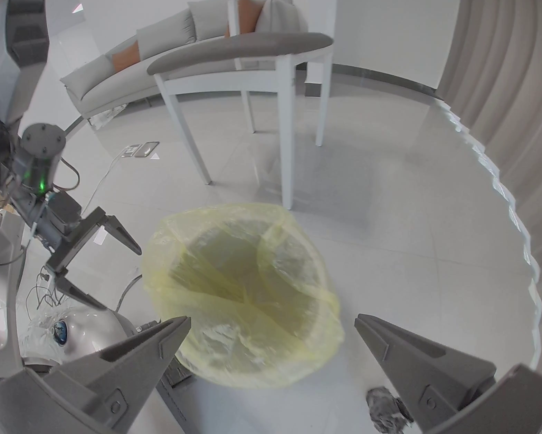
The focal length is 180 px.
Of pixel (202,387) and pixel (153,261), the one sitting further away is pixel (202,387).
Pixel (215,72) sits 283 mm from the camera.
In the real scene, pixel (215,72) and pixel (183,84) are separated by 104 mm, point to point.
Comparing pixel (249,146) and pixel (386,301), the more distant object is pixel (249,146).
The z-distance from the camera to pixel (183,84) is 328 mm.
From the viewpoint of this photo, pixel (340,129) is 788 mm away.
